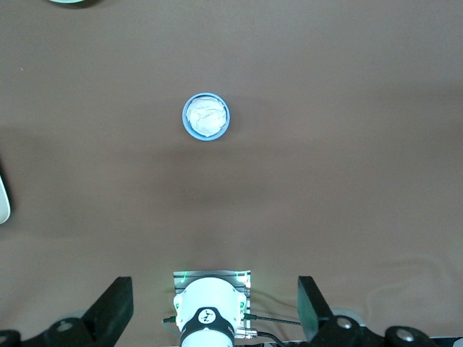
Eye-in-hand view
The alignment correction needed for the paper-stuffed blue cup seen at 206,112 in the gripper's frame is 0.038 meters to the left and 0.146 meters up.
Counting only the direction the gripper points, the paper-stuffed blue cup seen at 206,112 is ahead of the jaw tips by 0.343 meters.
